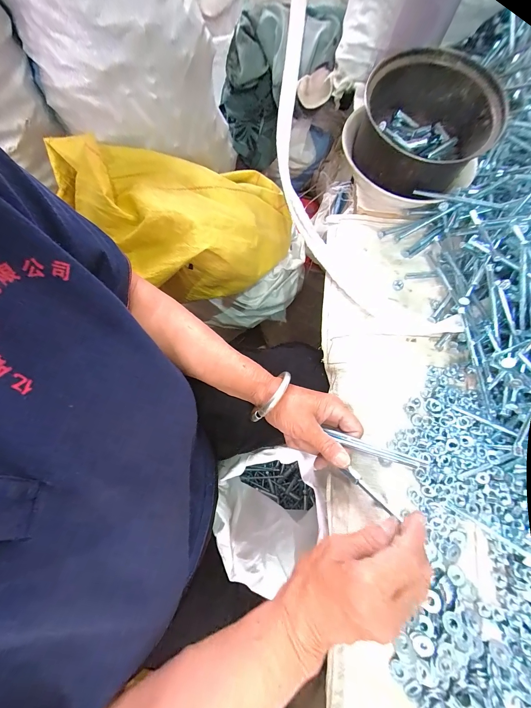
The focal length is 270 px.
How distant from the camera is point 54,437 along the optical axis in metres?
0.172

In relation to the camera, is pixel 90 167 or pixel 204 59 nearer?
pixel 90 167

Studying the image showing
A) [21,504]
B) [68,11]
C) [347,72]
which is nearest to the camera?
[21,504]

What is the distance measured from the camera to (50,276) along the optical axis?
0.614 feet

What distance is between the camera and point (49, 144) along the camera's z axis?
1.188 ft

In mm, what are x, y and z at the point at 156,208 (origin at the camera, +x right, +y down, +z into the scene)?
(-152, -203, 379)

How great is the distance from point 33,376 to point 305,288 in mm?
589

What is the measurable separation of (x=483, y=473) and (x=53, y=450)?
1.377 ft

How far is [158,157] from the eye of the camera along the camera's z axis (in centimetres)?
42.4

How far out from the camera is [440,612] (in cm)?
28.1

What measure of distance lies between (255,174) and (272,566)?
2.360 ft

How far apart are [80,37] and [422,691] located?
79.6cm

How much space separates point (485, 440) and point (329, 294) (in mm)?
264

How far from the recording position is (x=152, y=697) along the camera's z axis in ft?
0.678

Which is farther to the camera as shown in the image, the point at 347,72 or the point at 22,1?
the point at 347,72

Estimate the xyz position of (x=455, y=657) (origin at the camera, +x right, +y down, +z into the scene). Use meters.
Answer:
(0.188, 0.300, 0.268)

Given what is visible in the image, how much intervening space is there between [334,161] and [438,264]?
39.8cm

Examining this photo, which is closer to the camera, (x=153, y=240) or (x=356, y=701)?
(x=356, y=701)

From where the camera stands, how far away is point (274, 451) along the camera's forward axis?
0.459m

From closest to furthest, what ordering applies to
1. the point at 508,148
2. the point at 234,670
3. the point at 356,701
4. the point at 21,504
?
the point at 21,504, the point at 234,670, the point at 356,701, the point at 508,148

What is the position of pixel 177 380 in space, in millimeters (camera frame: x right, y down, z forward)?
(-96, 29, 294)

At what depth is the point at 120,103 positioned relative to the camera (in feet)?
1.241

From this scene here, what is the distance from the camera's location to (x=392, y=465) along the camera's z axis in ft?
1.081
